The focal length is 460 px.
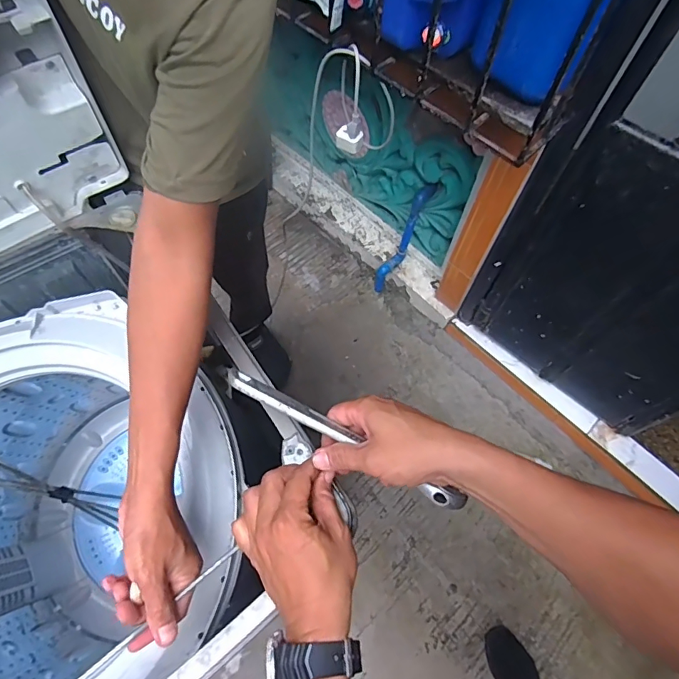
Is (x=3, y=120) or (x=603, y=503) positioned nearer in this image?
(x=603, y=503)

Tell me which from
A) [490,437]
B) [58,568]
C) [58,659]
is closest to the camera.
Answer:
[58,659]

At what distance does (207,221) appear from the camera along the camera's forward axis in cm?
40.8

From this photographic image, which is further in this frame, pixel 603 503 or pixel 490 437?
pixel 490 437

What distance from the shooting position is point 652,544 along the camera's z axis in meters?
0.325

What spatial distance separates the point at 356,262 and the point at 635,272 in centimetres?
82.8

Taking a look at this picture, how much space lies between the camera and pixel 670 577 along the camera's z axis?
0.319 meters

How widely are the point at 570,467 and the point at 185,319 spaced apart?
1185mm

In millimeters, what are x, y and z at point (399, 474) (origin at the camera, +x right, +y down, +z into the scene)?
(49, 110, 383)

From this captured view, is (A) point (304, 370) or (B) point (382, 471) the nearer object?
(B) point (382, 471)

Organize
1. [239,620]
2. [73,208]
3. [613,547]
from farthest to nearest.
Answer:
[73,208] > [239,620] > [613,547]

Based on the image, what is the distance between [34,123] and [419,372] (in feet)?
3.591

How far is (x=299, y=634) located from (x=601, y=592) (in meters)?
0.224

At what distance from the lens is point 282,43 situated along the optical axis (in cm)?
128.2

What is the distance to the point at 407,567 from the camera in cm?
114.8

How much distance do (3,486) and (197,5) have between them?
2.677ft

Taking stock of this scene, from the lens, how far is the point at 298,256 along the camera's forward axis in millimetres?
1528

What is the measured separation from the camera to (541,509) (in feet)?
1.174

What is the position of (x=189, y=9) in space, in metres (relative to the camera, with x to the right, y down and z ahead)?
(-0.110, -0.242, 0.320)

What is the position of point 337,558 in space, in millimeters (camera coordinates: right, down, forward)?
(-1, 175, 378)

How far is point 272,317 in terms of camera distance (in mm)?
1429

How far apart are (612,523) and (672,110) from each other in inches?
25.40

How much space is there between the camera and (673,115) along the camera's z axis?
664 millimetres
